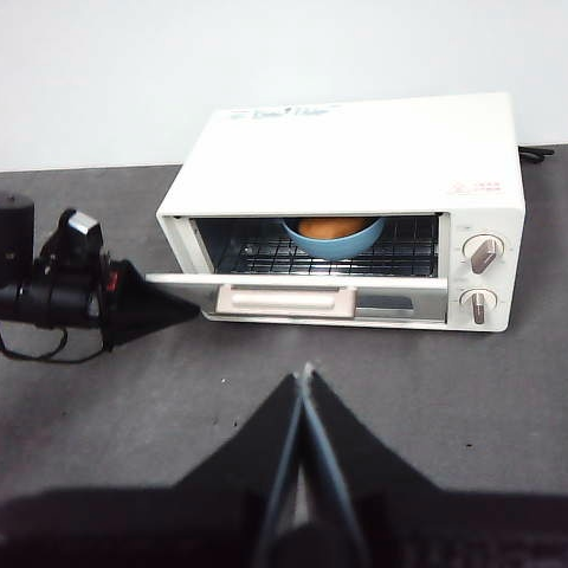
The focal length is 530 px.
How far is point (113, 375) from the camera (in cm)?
66.3
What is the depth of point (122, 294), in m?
0.51
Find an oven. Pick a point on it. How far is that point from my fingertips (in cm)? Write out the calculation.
Where the fingertips would meet: pixel (306, 385), depth ~ 13.4 cm
Oven: pixel (356, 142), depth ~ 57.9 cm
Ahead = object depth - fingertip depth = 57.9 - 13.4 = 44.5 cm
Right of the fingertips ~ 5.5 cm
Down from the fingertips ~ -17.8 cm
Distance = sqrt(ahead**2 + right**2 + down**2) = sqrt(44.5**2 + 5.5**2 + (-17.8)**2) = 48.2 cm
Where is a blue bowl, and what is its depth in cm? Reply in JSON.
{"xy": [335, 243], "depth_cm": 56.6}
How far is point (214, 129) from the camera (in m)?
0.64
